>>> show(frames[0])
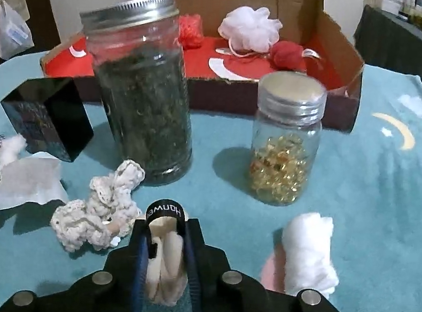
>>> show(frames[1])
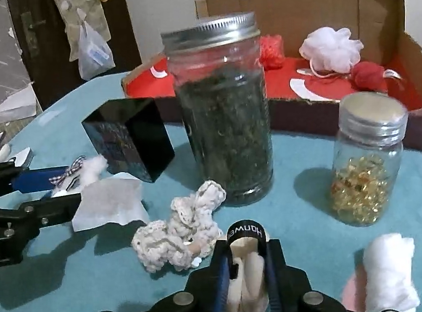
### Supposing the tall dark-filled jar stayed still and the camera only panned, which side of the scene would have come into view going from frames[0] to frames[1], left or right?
left

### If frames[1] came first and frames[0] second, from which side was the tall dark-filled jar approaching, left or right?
right

